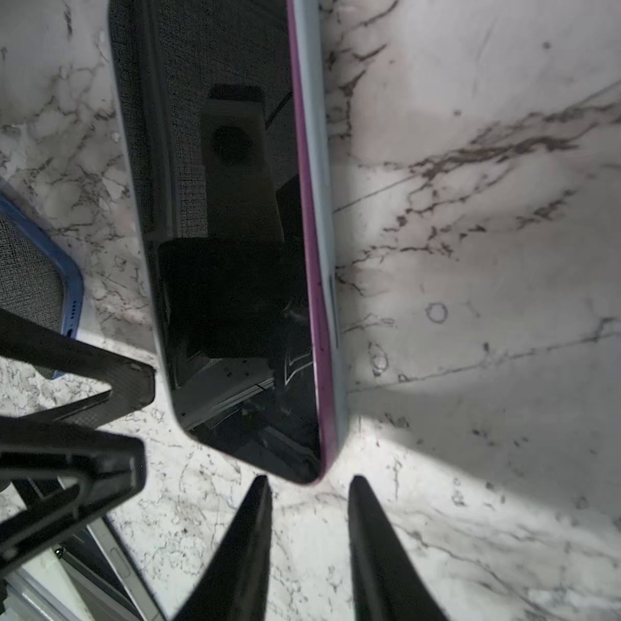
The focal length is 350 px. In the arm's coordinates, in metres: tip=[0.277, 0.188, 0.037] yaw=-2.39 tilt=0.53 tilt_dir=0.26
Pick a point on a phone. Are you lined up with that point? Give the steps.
Phone: at (216, 65)
Spot straight below the gripper: (326, 467)
Offset right in the image ≈ -0.036 m
Offset up in the image ≈ 0.109 m
Image right, in the arm's axes = (cos(yaw), sin(yaw)) = (cos(-2.39), sin(-2.39)) = (-0.731, -0.683)
Image up, in the arm's axes = (-sin(yaw), cos(yaw)) = (0.683, -0.731)
Move = offset right × image right + offset up × image up = -0.036 × (-0.731, -0.683) + 0.109 × (0.683, -0.731) = (0.101, -0.055) m
Goal = tip + move = (0.277, 0.188) + (0.101, -0.055) = (0.378, 0.133) m
Length of the move = √(0.101² + (-0.055)²) = 0.115 m
Lined up (within 0.02 m)? 0.115 ≥ 0.02, so no
